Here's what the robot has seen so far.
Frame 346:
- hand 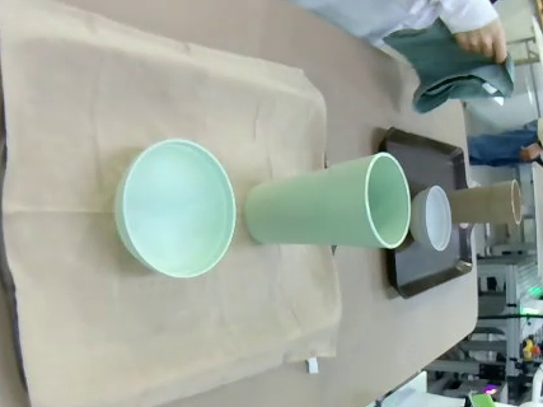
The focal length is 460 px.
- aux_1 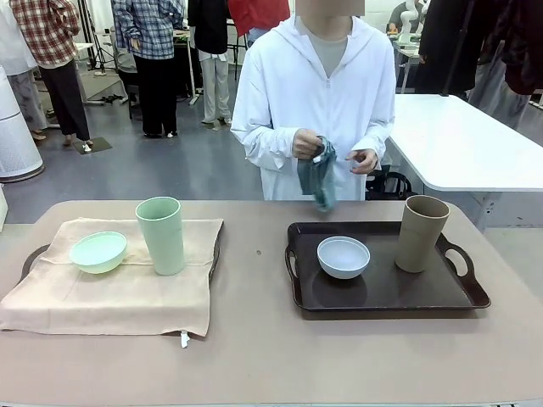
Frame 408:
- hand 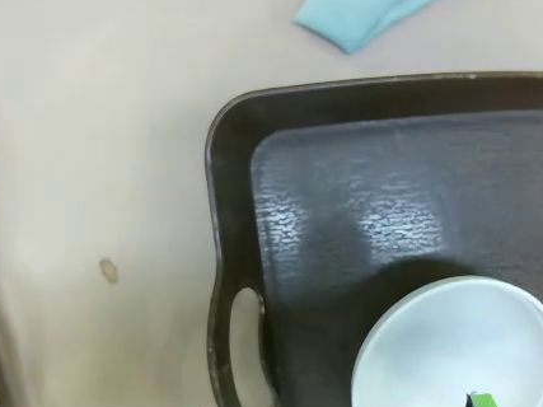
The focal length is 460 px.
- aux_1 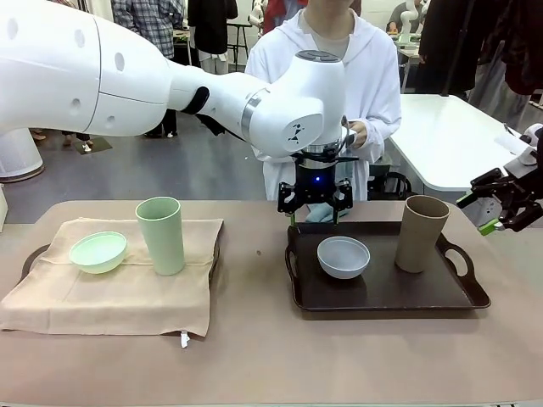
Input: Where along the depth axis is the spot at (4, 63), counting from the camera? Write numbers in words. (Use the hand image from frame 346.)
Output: Thirty centimetres
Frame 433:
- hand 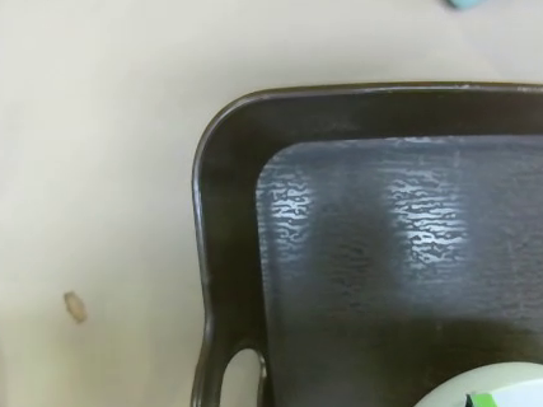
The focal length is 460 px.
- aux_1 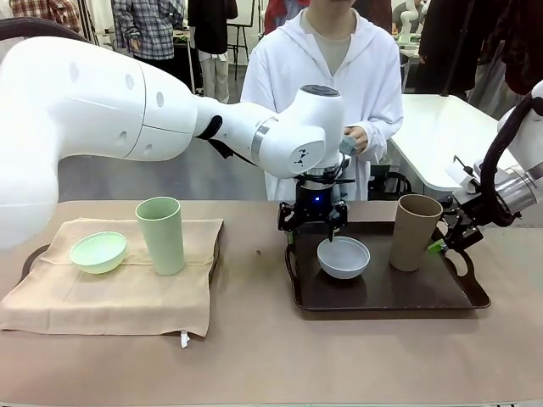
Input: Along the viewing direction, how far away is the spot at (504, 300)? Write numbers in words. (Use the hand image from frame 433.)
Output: Eighteen centimetres
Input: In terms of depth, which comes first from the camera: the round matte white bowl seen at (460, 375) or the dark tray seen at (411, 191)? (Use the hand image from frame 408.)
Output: The round matte white bowl
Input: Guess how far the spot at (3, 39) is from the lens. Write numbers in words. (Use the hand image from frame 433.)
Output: Nineteen centimetres
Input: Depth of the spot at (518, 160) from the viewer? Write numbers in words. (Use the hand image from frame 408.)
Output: Twenty-four centimetres
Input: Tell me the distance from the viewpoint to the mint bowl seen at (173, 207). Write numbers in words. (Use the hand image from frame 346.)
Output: Forty-two centimetres
